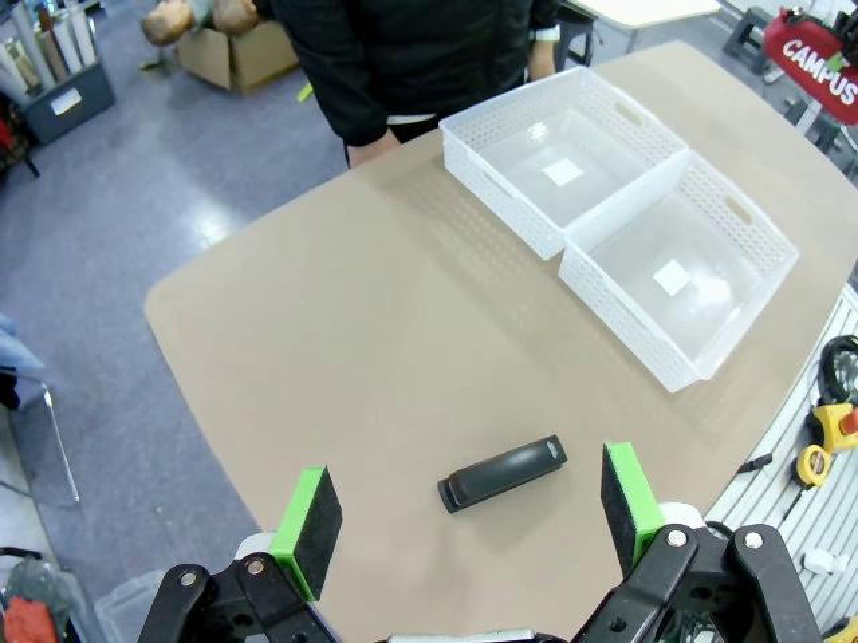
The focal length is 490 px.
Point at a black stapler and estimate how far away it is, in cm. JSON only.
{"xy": [504, 473], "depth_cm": 41.2}
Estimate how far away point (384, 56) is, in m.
0.645
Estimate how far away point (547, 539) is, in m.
0.428
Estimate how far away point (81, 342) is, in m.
1.474
